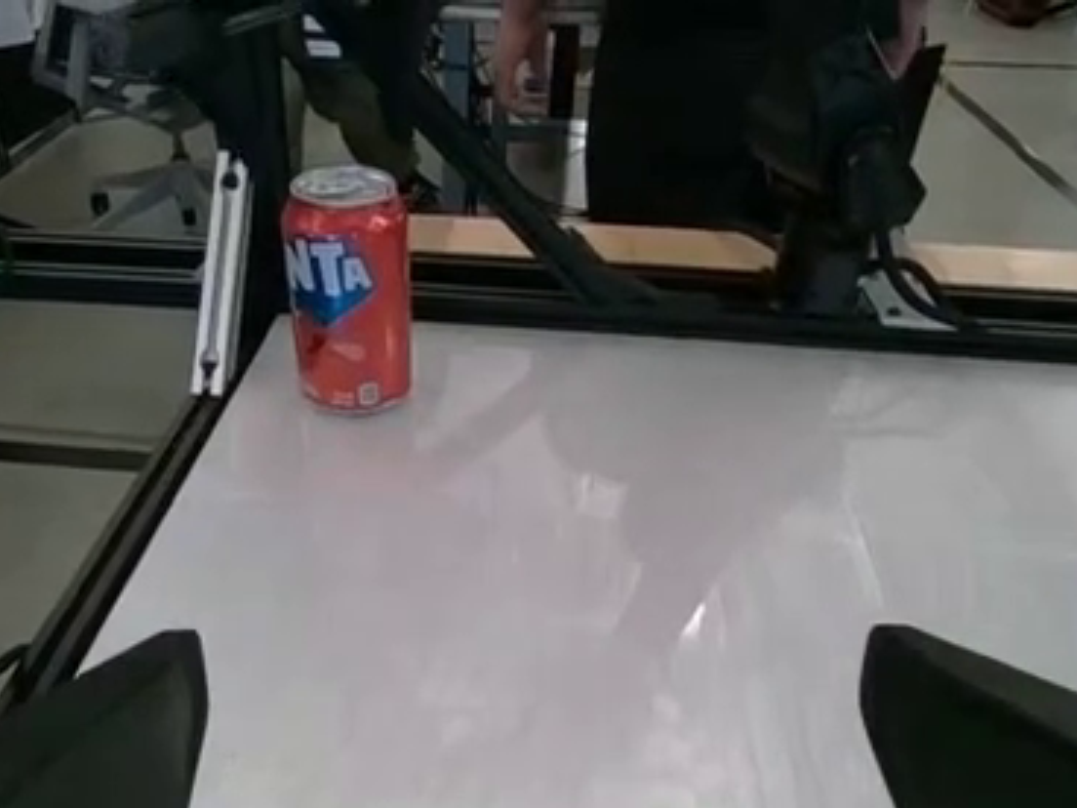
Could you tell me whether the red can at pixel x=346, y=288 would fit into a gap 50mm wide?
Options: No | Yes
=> No
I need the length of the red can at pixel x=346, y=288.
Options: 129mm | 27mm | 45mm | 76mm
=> 129mm
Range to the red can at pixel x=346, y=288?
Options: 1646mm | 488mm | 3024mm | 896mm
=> 488mm
